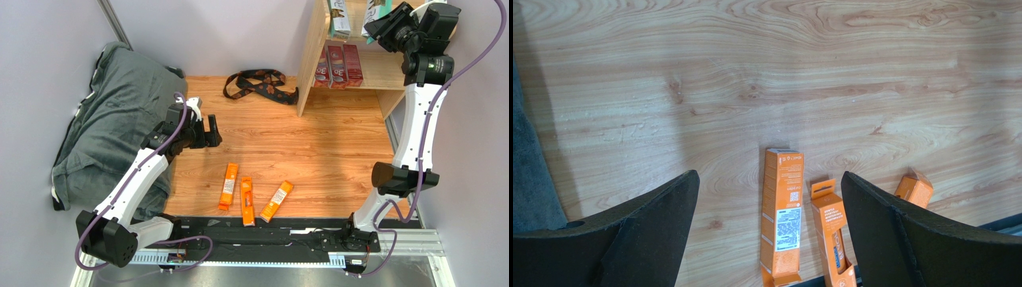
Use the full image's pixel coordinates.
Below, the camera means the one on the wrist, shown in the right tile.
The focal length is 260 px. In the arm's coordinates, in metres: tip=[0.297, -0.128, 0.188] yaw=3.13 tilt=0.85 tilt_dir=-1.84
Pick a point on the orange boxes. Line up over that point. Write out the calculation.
Orange boxes: pixel (783, 215)
Spot straight below the gripper: (729, 152)
Offset right in the image ≈ 0.062 m
Offset up in the image ≈ -0.075 m
Image right, in the arm's axes = (cos(yaw), sin(yaw)) = (cos(3.13), sin(3.13)) = (-1.000, 0.012)
Image up, in the arm's axes = (-sin(yaw), cos(yaw)) = (-0.012, -1.000)
Move = offset right × image right + offset up × image up = 0.062 × (-1.000, 0.012) + (-0.075) × (-0.012, -1.000) = (-0.061, 0.076) m
Goal = tip + move = (0.297, -0.128) + (-0.061, 0.076) = (0.236, -0.052) m
Length of the move = √((-0.061)² + 0.076²) = 0.097 m
Lined up before the move (within 0.02 m)? 0.097 ≥ 0.02, so no
